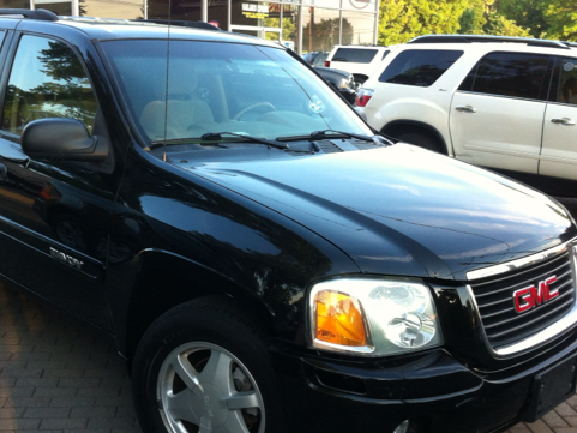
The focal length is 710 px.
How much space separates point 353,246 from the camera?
7.93 ft

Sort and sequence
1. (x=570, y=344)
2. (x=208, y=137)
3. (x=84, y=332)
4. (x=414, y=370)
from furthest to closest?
(x=84, y=332) > (x=208, y=137) > (x=570, y=344) > (x=414, y=370)

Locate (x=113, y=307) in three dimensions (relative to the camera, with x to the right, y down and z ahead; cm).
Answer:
(-76, 40, 306)

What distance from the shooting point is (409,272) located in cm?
238

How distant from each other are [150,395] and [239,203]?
0.89m

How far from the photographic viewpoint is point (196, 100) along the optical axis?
3.46 m

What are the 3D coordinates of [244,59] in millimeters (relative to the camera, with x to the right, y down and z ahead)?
(-248, -875, 3941)

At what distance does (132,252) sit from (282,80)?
1573 mm

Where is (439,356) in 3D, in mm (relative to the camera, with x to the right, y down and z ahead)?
(503, 468, 2384)

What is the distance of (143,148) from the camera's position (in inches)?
119

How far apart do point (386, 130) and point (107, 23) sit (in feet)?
18.8

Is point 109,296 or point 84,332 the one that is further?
point 84,332

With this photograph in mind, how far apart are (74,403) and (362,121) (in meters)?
2.29

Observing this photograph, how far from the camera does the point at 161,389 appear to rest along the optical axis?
9.28 feet

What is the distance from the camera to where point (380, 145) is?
3.86 meters

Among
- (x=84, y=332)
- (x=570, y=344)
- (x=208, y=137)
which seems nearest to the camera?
(x=570, y=344)

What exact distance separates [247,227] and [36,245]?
4.59ft

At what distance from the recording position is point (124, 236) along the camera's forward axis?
2914mm

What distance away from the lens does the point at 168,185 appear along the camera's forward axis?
2.84 m

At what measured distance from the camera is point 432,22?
57819 mm

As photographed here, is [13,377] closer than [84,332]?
Yes

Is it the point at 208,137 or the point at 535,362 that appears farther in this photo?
the point at 208,137

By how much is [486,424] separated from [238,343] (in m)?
0.90
